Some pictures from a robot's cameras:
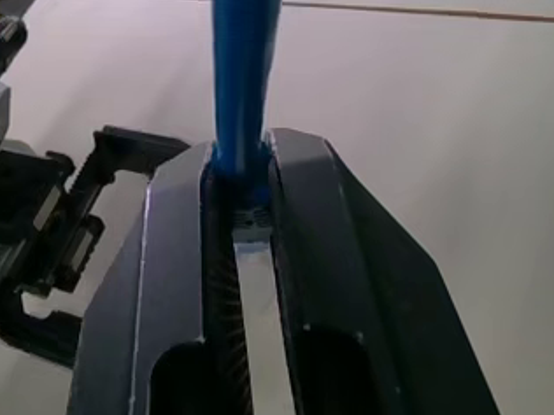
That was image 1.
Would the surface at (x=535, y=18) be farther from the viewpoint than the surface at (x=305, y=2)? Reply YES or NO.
NO.
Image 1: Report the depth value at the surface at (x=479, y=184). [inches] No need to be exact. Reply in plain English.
It's 10 inches away.
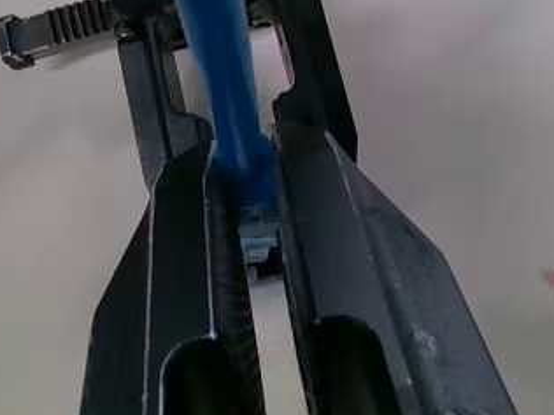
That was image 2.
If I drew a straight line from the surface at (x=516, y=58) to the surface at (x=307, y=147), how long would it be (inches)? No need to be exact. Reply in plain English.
Looks like 5 inches.
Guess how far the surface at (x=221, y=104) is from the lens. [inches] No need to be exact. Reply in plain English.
The surface at (x=221, y=104) sits about 3 inches away.
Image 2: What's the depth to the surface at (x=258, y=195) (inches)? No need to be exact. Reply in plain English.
Depth: 3 inches.
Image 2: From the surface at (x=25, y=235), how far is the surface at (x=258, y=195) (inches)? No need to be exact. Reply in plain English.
Looks like 5 inches.
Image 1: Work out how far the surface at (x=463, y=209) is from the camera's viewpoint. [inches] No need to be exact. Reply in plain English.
About 9 inches from the camera.
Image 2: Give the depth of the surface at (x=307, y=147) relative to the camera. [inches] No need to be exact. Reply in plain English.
The depth is 3 inches.
